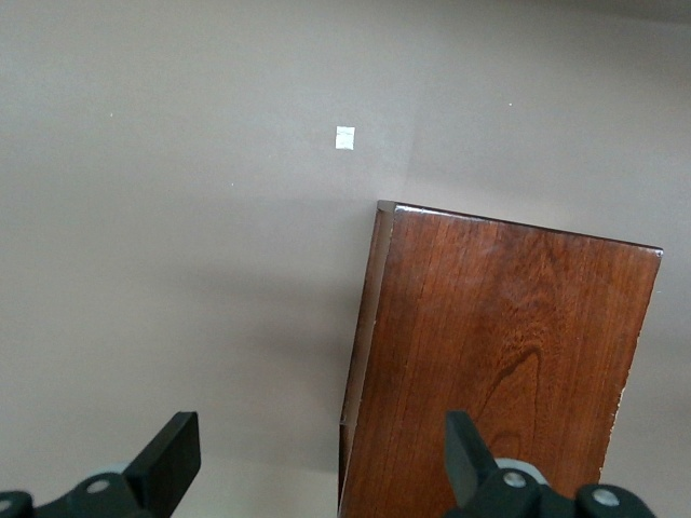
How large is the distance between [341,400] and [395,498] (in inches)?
8.63

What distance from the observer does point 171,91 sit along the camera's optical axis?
21.86 inches

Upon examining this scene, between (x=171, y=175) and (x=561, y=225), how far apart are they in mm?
553

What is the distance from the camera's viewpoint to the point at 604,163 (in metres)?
0.581

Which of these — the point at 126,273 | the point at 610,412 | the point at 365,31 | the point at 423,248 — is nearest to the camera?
the point at 423,248

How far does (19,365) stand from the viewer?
2.007 ft

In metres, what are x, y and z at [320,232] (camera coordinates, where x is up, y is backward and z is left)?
(0.044, -0.589, 0.040)

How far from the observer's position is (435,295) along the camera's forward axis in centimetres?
38.8

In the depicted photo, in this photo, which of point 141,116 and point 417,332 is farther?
point 141,116

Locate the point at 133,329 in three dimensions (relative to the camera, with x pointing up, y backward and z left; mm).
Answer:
(-96, -606, 314)

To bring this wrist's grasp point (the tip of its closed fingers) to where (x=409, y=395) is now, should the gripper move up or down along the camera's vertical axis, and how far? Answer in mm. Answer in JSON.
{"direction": "down", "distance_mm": 65}

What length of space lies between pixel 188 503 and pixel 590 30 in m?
0.901

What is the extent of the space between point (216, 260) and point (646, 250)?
1.668 feet

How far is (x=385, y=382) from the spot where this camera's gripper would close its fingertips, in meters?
0.245

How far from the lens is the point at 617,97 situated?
0.567m

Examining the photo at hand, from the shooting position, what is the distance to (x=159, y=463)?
0.120m

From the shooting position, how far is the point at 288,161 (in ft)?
1.879

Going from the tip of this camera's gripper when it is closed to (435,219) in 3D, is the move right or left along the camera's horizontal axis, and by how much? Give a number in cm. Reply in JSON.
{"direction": "right", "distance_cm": 8.8}

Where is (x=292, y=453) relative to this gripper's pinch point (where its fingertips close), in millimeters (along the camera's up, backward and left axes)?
(-230, -477, 77)

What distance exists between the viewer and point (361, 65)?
1.818ft

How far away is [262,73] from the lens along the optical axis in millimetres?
554

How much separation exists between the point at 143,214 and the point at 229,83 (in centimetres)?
21.5

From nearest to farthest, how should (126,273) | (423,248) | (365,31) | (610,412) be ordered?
1. (423,248)
2. (610,412)
3. (365,31)
4. (126,273)

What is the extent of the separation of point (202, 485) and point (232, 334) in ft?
0.828

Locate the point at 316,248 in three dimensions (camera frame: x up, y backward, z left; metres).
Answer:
(0.021, -0.593, 0.045)

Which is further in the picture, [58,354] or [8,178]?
[58,354]

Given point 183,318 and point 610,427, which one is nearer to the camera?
point 610,427
